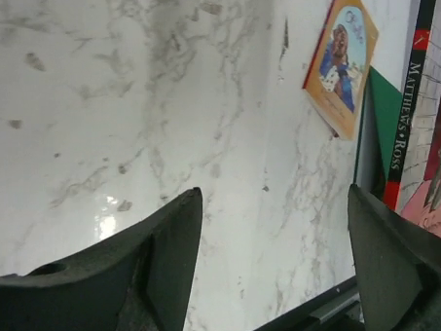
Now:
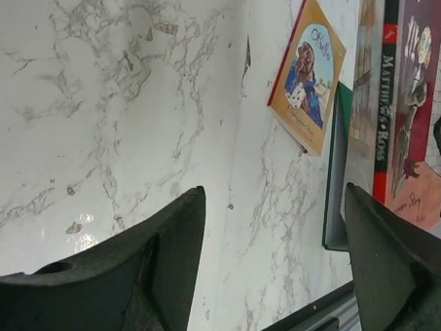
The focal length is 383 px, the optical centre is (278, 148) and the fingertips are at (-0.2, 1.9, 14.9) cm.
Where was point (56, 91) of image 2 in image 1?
[110, 70]
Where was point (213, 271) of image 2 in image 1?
[247, 252]
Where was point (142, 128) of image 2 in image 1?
[187, 109]
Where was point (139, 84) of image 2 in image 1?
[185, 64]
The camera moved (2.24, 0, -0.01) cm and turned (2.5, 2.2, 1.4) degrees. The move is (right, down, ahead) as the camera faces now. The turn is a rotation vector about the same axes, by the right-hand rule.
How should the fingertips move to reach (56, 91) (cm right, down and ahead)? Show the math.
In image 1: (110, 70)
Lens distortion: small
With the camera's turn undone = (110, 70) rotated by (-2.5, -2.2, -1.4) degrees = (92, 90)
Parallax in x = 92 - 56 = 36 px
Pixels from centre = 92 - 278 = -186 px
Depth = (focal length * move right - pixels from centre * move ahead) / parallax = (383 * 2.24 - (-186) * (-0.01)) / 36 = (857.92 - 1.86) / 36 = 856.06 / 36 = 23.8 cm
Right of the camera = (x - centre x) * depth / focal length = (56 - 278) * 23.8 / 383 = -13.8 cm
Down from the camera = (y - centre y) * depth / focal length = (91 - 148) * 23.8 / 383 = -3.5 cm
Offset = (right, down, depth) - fingertips = (-13.8, -3.5, 23.8) - (-0.2, 1.9, 14.9) = (-13.6, -5.4, 8.9) cm
Would closing now pinch that exact spot? no
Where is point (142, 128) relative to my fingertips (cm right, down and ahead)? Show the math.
In image 1: (187, 109)
Lens distortion: small
With the camera's turn undone = (187, 109) rotated by (-2.5, -2.2, -1.4) degrees = (171, 128)
Parallax in x = 171 - 142 = 29 px
Pixels from centre = 171 - 278 = -107 px
Depth = (focal length * move right - pixels from centre * move ahead) / parallax = (383 * 2.24 - (-107) * (-0.01)) / 29 = (857.92 - 1.07) / 29 = 856.85 / 29 = 29.5 cm
Right of the camera = (x - centre x) * depth / focal length = (142 - 278) * 29.5 / 383 = -10.5 cm
Down from the camera = (y - centre y) * depth / focal length = (128 - 148) * 29.5 / 383 = -1.5 cm
Offset = (right, down, depth) - fingertips = (-10.5, -1.5, 29.5) - (-0.2, 1.9, 14.9) = (-10.3, -3.4, 14.6) cm
Would closing now pinch that exact spot? no
